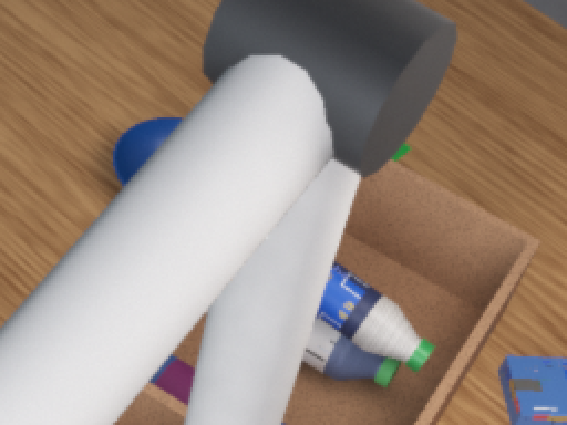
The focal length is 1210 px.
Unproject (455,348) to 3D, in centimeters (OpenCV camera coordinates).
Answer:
(17.3, 13.7, 122.1)

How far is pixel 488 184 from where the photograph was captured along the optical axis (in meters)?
1.399

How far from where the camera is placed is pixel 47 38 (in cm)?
142.2

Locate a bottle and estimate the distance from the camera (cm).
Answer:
(370, 319), 108.0 cm

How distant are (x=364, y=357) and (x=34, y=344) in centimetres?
70.6

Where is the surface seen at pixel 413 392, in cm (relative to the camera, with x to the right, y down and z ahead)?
(12.5, 17.4, 117.3)

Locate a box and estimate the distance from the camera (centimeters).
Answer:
(550, 395), 117.1 centimeters

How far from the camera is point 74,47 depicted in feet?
4.661

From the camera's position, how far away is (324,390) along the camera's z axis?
1155 mm

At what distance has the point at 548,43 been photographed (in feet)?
5.285

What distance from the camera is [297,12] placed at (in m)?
0.483

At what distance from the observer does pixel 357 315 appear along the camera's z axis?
3.550ft

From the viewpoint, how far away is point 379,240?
1.279 metres
